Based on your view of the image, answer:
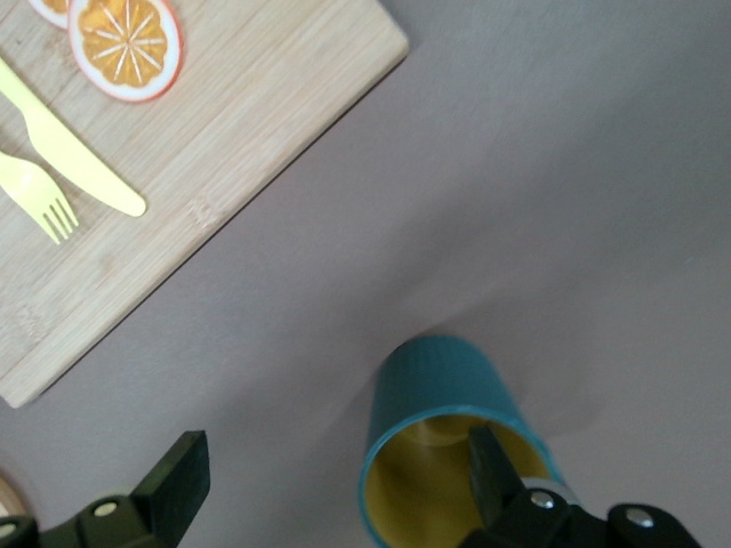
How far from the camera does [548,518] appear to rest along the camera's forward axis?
0.096 m

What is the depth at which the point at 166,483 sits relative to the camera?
118 millimetres

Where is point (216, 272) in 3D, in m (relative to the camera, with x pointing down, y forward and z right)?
(-0.002, 0.266, -0.091)

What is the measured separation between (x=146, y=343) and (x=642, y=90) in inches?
12.61

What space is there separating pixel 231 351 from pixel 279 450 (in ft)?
0.241

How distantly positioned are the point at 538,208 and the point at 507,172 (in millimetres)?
26

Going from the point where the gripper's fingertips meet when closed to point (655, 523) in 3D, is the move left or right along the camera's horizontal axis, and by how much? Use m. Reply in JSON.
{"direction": "right", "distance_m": 0.071}

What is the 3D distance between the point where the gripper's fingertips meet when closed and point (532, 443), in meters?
0.077

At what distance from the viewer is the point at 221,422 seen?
0.287m

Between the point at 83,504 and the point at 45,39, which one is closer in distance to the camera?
the point at 45,39

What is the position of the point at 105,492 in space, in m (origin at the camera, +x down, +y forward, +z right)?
(0.152, 0.306, -0.184)

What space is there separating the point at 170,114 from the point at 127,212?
60 mm

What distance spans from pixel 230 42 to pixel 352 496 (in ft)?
0.918

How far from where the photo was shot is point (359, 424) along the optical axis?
279mm

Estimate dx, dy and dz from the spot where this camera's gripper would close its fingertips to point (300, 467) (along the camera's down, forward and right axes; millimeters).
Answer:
(66, 125, -33)

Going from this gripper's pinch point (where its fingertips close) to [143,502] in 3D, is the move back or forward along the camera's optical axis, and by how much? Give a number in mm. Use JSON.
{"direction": "back", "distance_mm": 52}

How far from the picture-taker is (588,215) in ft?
0.797

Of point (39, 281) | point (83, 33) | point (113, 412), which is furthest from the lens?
point (113, 412)

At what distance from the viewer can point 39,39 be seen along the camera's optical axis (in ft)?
0.749

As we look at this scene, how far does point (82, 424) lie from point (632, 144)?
380 millimetres

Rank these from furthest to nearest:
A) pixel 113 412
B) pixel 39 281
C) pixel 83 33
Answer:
1. pixel 113 412
2. pixel 39 281
3. pixel 83 33

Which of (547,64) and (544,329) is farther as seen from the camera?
(544,329)

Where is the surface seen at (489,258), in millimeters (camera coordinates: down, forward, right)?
(-10, 252, 69)

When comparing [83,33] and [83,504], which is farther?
[83,504]

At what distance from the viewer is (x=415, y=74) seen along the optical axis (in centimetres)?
23.5

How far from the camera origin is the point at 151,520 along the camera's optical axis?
0.111m

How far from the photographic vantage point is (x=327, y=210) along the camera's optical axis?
25.3cm
